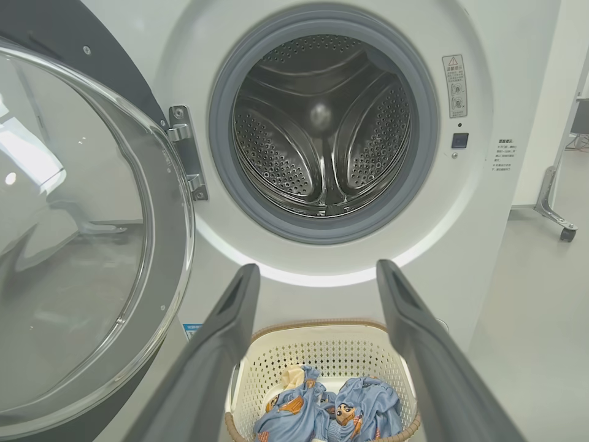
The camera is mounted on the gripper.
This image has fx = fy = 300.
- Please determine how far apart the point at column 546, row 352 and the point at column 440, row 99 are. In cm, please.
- approx. 63.1 centimetres
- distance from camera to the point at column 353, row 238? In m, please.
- approx. 0.521 metres
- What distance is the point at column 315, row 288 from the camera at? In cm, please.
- approx. 54.8 centimetres
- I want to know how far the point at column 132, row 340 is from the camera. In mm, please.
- approx. 293 millimetres
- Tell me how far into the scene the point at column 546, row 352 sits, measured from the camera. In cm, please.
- approx. 62.8 centimetres
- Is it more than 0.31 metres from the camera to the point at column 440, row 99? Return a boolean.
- true
